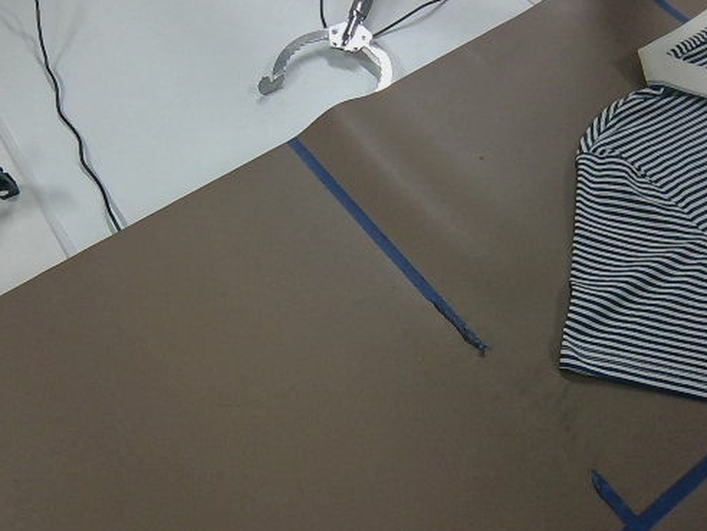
Taking depth into account, pixel <516, 110> and pixel <630, 160> are 10.7 cm apart.
As the crow flies, pixel <461, 213> to pixel <404, 48> is 33.6 cm.
Comparing pixel <288, 403> with pixel <630, 160>, the object at greater depth is pixel <630, 160>.
Measured from the camera, pixel <177, 363> is 48.6 cm away.
In camera coordinates, pixel <516, 110> has a depth of 61.3 cm.
Between pixel <674, 492> and pixel <461, 213>, the more distant from the lens is pixel <461, 213>.
Pixel <404, 48> is at a depth of 80.8 cm.
